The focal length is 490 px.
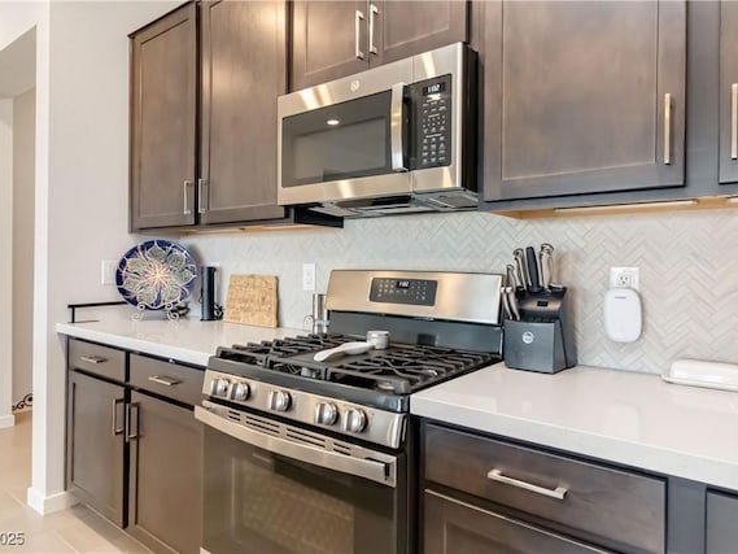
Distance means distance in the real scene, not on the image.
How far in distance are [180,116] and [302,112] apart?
952 millimetres

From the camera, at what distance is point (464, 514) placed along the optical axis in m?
1.09

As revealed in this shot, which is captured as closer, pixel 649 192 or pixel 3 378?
pixel 649 192

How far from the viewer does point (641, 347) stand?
1.45m

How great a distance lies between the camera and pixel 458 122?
4.66 ft

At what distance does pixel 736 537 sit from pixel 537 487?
1.05 ft

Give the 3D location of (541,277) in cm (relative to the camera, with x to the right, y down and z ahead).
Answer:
(54, 0, 152)

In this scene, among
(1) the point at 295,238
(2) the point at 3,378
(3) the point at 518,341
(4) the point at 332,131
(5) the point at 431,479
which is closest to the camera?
(5) the point at 431,479

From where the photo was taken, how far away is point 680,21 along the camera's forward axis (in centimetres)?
113

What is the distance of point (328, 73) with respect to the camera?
70.2 inches

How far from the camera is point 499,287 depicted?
159cm

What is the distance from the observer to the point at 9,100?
12.5 feet

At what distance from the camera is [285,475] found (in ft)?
4.54

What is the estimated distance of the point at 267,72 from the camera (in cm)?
199

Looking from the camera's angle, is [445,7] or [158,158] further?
[158,158]

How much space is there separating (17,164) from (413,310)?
3.81m

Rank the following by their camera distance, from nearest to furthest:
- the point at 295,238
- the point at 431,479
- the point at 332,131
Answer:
the point at 431,479 < the point at 332,131 < the point at 295,238

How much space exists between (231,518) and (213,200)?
1.36 meters

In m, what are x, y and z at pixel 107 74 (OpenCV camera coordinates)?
(-1.45, -1.12, 2.69)

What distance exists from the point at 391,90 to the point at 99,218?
1.91 meters

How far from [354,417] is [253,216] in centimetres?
114

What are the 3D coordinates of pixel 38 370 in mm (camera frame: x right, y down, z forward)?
(-1691, 478, 2477)

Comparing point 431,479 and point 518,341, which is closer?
point 431,479
